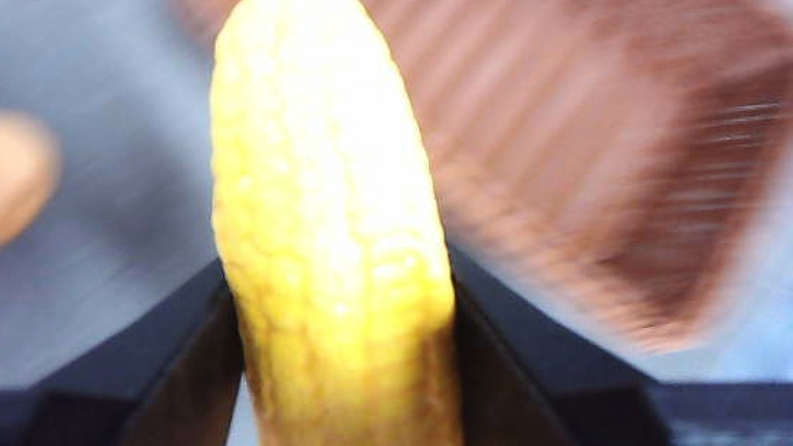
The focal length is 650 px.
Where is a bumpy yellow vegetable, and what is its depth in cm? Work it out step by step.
Location: (327, 225)
Edge pixels: (219, 249), (435, 205)
Size in the image = sqrt((435 - 219)^2 + (249 - 205)^2) = 220 px
Actual size: about 3.7 cm
Depth = focal length * actual size / size in the image = 650 * 3.7 / 220 = 10.9 cm
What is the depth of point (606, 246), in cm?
36.8
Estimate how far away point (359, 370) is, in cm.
10.2
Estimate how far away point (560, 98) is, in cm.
41.4
